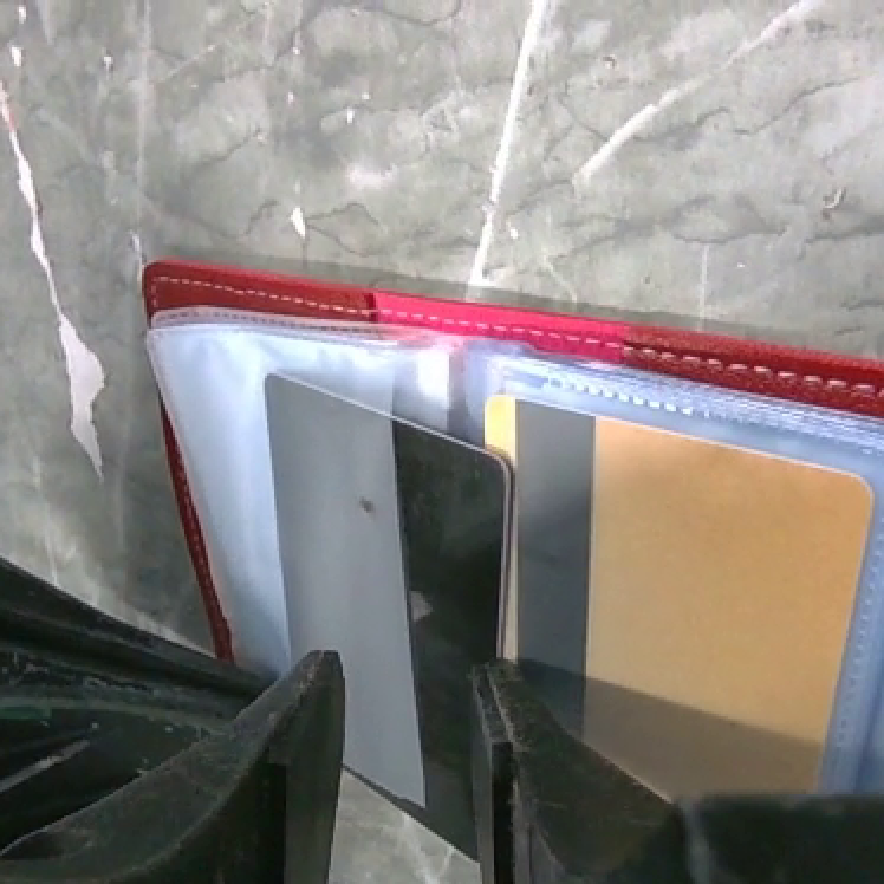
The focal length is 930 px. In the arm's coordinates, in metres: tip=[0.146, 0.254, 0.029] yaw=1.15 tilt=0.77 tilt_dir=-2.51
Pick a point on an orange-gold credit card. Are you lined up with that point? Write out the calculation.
Orange-gold credit card: pixel (710, 592)
Where the gripper would land, going straight down: (457, 641)
Offset right in the picture: about 0.041 m
Offset up in the picture: about 0.026 m
Picture right, in the arm's axes = (cos(yaw), sin(yaw)) = (cos(1.15), sin(1.15)) = (0.408, 0.913)
Picture up, in the arm's axes = (-sin(yaw), cos(yaw)) = (-0.913, 0.408)
Move = offset right * picture right + offset up * picture up = 0.041 * (0.408, 0.913) + 0.026 * (-0.913, 0.408) = (-0.007, 0.048) m
Goal = tip + move = (0.146, 0.254) + (-0.007, 0.048) = (0.139, 0.302) m
Length of the move = sqrt((-0.007)^2 + 0.048^2) = 0.049 m
Lined up (within 0.02 m)? 0.049 >= 0.02, so no
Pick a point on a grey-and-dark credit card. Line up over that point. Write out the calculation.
Grey-and-dark credit card: pixel (343, 568)
Where the gripper would land, going straight down: (457, 641)
Offset right in the picture: about -0.026 m
Offset up in the picture: about 0.005 m
Picture right, in the arm's axes = (cos(yaw), sin(yaw)) = (cos(1.15), sin(1.15)) = (0.408, 0.913)
Picture up, in the arm's axes = (-sin(yaw), cos(yaw)) = (-0.913, 0.408)
Move = offset right * picture right + offset up * picture up = -0.026 * (0.408, 0.913) + 0.005 * (-0.913, 0.408) = (-0.015, -0.022) m
Goal = tip + move = (0.146, 0.254) + (-0.015, -0.022) = (0.131, 0.232) m
Length of the move = sqrt((-0.015)^2 + (-0.022)^2) = 0.027 m
Lined up to begin with (within 0.02 m)? 0.027 >= 0.02, so no
